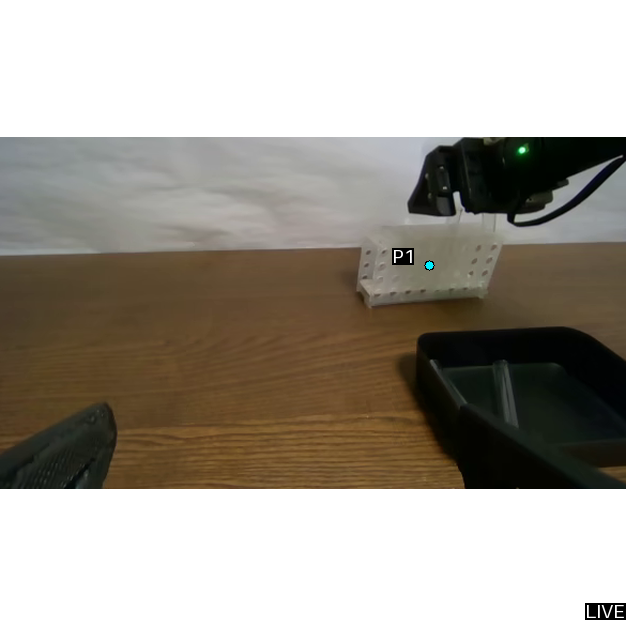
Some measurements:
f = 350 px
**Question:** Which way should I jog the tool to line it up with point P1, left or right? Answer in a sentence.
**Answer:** I'd say right.

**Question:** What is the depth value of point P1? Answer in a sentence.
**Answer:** It's about 46.0 cm away.

